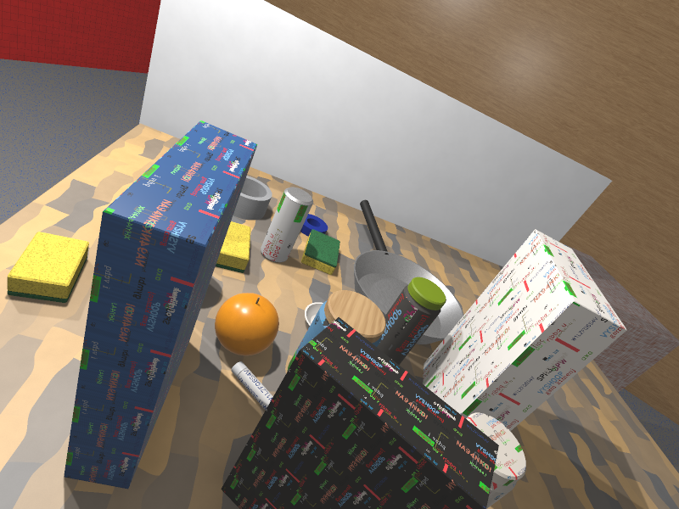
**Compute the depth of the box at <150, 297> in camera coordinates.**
230 mm

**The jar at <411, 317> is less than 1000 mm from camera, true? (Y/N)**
Y

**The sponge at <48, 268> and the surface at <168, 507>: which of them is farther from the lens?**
The sponge at <48, 268>

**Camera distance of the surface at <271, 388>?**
495 mm

